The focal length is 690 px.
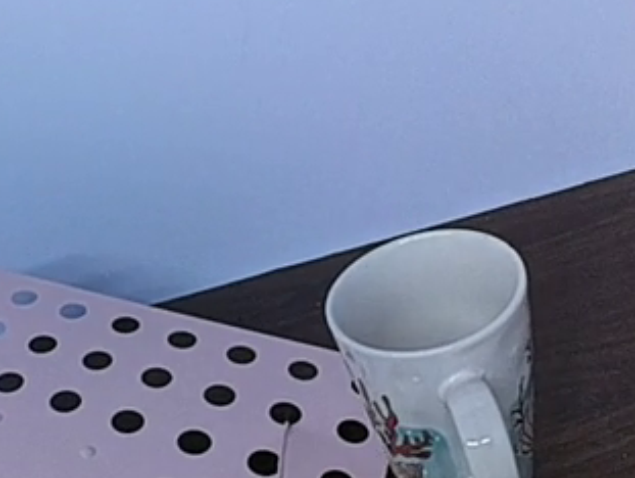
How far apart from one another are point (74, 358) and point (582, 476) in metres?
0.311

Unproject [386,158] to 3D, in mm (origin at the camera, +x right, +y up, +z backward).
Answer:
(61, 70, -600)

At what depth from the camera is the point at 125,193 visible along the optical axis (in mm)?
610

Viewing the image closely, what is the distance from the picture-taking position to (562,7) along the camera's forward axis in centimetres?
53.9

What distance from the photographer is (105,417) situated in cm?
37.0

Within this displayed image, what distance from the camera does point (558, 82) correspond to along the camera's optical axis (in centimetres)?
57.0

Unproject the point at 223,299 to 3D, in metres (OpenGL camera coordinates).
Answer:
(-0.085, -0.054, -0.622)

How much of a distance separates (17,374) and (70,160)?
261mm

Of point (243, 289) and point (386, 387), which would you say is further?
point (243, 289)

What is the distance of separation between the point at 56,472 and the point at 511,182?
455mm

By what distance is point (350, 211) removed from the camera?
0.623 metres

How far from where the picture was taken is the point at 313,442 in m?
0.387

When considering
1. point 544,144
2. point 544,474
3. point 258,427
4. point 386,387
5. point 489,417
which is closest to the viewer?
point 489,417

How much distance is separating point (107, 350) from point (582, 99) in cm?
44.3

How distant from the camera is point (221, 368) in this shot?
428 mm

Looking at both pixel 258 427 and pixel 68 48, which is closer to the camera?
pixel 258 427

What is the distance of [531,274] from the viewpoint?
520 millimetres

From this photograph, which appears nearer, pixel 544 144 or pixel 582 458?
pixel 582 458

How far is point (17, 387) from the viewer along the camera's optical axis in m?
0.380

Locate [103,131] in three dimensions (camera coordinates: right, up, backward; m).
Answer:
(-0.185, 0.096, -0.582)

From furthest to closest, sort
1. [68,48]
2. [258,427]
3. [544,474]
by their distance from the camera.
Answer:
[68,48] → [258,427] → [544,474]

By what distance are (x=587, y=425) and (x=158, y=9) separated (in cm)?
43.9

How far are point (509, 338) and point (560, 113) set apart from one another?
14.26 inches
